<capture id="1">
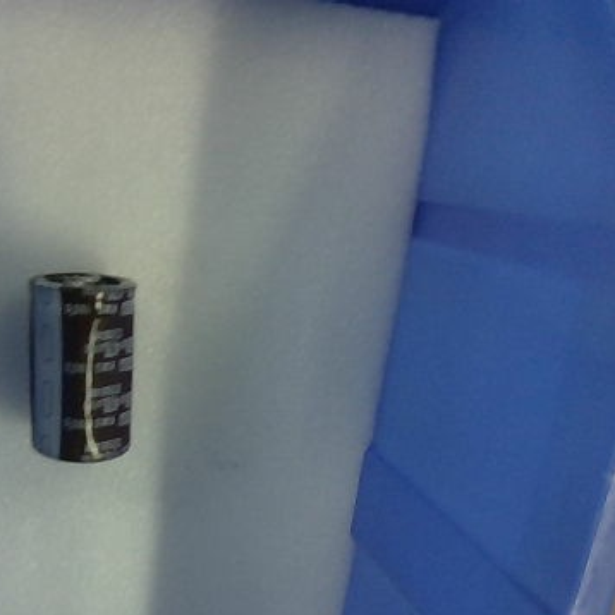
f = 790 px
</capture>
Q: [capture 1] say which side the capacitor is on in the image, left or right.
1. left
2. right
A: 1
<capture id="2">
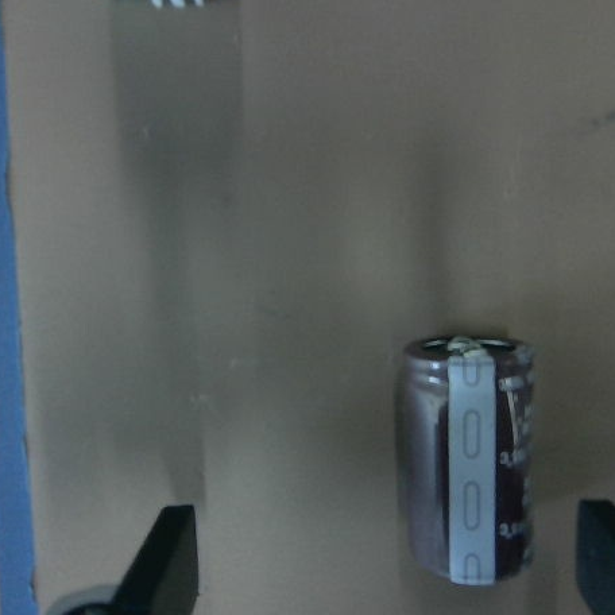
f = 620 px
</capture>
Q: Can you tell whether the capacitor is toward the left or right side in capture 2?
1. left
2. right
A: 2
